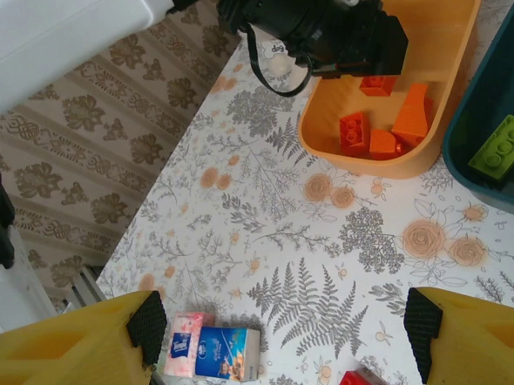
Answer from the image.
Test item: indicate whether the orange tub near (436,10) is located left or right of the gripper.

right

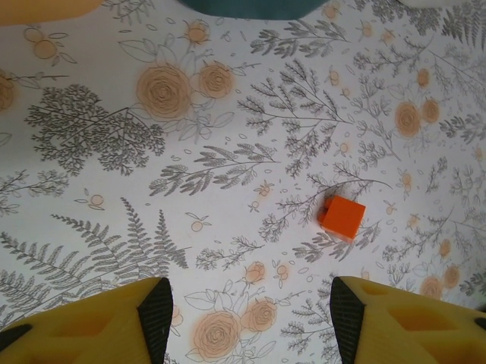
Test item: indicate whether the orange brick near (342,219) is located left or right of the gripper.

right

